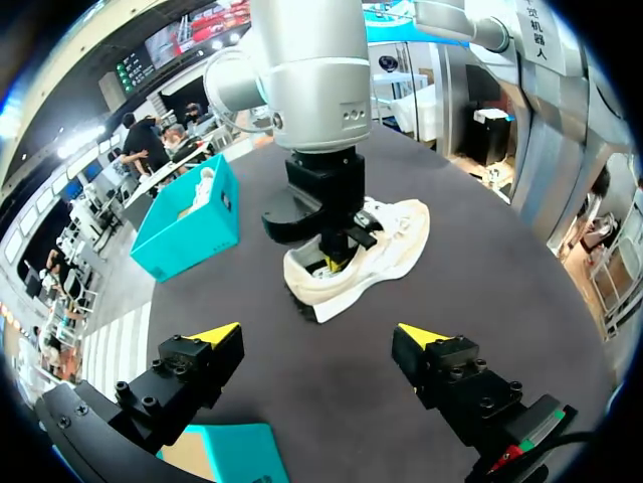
Tell me the depth offset from point (259, 286) to point (195, 204).
Around 4.8 inches.
So how far away from us is point (222, 171) in this picture?
Around 22.9 inches.
Judging by depth only, is point (318, 226) nearer to the viewer than point (272, 254)?
Yes.
Where along the depth axis is point (286, 314), counting from the camera?
Around 13.9 inches.
What distance separates point (336, 294) from the camera?
Around 11.6 inches.
